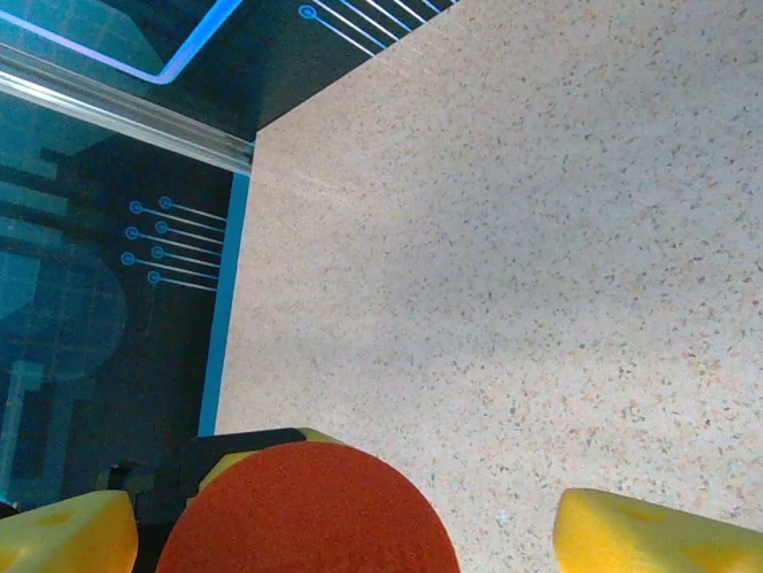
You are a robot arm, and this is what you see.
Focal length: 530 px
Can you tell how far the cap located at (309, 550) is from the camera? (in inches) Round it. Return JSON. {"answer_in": 3}
